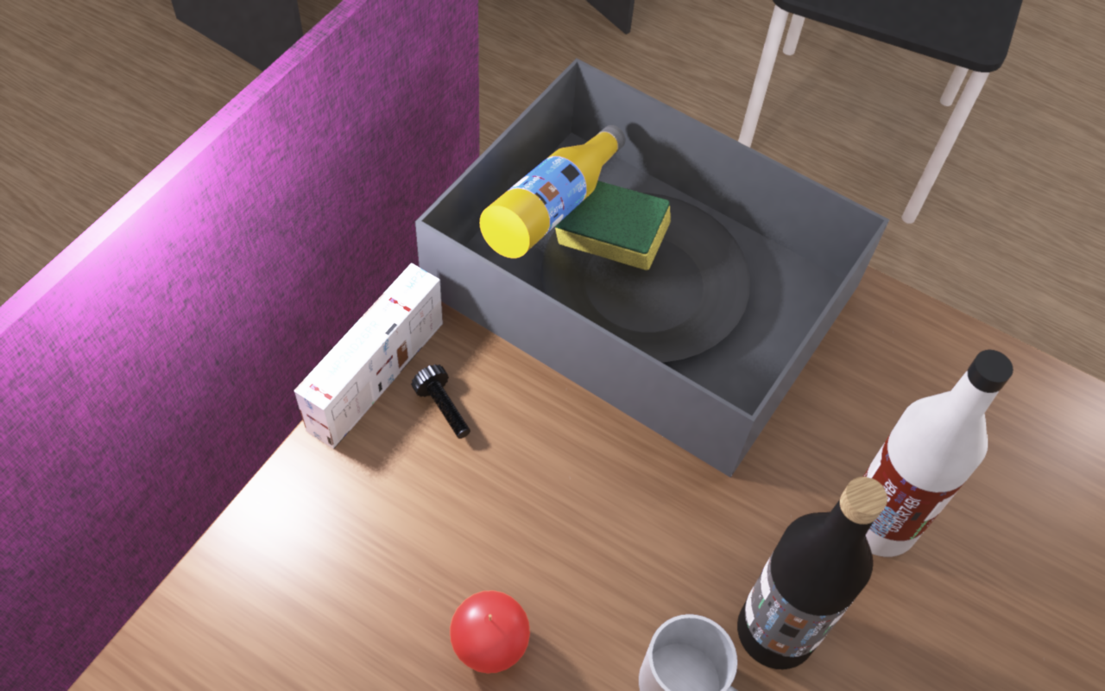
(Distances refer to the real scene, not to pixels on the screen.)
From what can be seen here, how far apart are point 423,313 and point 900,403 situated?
0.520 metres

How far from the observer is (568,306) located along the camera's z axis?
123.5 centimetres

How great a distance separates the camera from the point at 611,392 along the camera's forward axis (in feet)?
3.842

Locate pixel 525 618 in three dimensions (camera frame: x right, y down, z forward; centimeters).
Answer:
(-2.5, 24.5, 101.2)

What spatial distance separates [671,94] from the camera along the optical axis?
2.562m

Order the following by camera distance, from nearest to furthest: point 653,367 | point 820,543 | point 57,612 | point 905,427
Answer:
point 820,543 < point 905,427 < point 653,367 < point 57,612

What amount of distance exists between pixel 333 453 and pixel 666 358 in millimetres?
362

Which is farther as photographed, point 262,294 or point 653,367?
point 262,294

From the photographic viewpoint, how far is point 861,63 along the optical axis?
2.647m

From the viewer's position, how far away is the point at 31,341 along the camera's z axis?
953 mm

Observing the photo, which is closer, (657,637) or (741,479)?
(657,637)

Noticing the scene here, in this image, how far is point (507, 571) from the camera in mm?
1086

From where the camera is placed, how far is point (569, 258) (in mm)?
1274

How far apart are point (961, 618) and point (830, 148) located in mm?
1595

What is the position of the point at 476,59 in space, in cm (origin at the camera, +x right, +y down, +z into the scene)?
(-9.7, -36.7, 143.8)

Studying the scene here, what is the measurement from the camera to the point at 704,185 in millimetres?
1318

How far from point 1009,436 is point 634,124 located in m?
0.542
